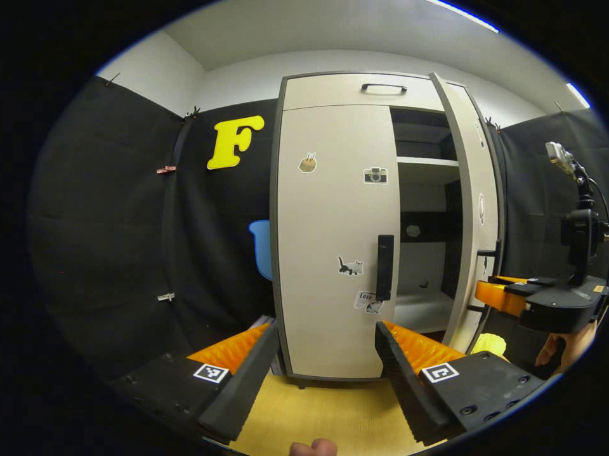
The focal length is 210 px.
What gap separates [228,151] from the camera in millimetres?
884

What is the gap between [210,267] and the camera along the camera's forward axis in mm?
896

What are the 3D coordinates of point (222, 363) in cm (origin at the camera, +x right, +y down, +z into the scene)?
(-4.8, 8.4, 8.2)

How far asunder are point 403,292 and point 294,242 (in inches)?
20.60

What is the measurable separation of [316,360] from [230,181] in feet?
2.846

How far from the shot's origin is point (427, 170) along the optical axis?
430mm

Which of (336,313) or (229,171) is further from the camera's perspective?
(229,171)

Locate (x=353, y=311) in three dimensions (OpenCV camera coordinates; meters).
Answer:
(0.103, 0.206, 0.394)

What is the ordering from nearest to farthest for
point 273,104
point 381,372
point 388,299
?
point 388,299 → point 381,372 → point 273,104

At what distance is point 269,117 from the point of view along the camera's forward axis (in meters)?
0.863

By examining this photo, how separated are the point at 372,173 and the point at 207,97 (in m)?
1.277

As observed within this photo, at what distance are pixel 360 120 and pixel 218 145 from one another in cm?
78.5

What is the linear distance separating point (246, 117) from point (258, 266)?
84.5 cm

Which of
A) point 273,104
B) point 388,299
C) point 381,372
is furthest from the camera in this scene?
point 273,104

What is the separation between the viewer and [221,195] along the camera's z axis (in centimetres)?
88.9

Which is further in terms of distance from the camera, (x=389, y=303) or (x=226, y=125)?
(x=226, y=125)

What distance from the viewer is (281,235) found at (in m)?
0.420

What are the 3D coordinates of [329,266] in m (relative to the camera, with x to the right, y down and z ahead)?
(0.050, 0.090, 0.402)

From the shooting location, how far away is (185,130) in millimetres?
906

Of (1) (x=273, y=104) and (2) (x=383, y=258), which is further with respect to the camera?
(1) (x=273, y=104)

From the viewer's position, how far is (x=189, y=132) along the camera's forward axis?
916mm

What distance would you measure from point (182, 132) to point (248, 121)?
43.7cm

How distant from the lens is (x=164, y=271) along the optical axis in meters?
0.839
